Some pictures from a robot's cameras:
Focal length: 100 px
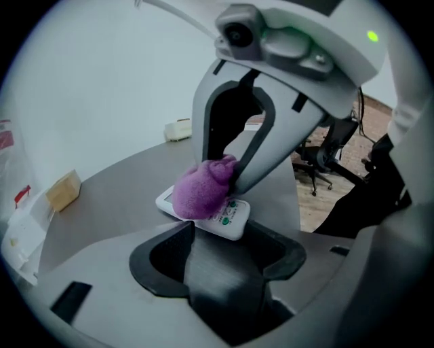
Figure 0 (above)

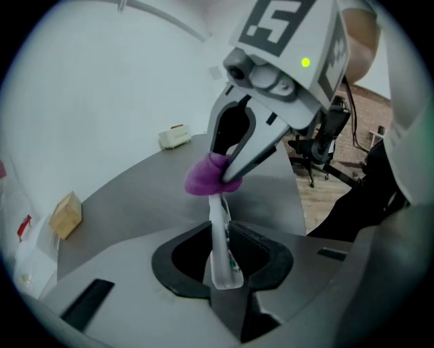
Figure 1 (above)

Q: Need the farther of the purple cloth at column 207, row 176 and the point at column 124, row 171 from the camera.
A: point at column 124, row 171
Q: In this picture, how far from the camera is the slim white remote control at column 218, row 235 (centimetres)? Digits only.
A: 9.9
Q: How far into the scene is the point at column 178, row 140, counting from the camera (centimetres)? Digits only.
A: 65.9
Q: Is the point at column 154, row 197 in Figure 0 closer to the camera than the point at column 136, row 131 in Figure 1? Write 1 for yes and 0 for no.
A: 1
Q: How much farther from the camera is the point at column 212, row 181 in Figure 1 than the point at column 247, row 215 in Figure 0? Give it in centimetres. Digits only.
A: 2.3
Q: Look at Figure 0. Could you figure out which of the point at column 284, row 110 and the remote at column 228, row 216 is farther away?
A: remote at column 228, row 216
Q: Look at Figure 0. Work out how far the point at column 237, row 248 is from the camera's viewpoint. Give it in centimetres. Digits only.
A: 9.2
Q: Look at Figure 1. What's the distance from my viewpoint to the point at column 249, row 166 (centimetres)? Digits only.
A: 10.5
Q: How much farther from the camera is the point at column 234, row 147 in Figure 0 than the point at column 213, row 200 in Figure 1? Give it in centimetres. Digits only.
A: 25.4
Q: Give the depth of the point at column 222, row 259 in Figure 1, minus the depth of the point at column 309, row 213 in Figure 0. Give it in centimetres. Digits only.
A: -70.7
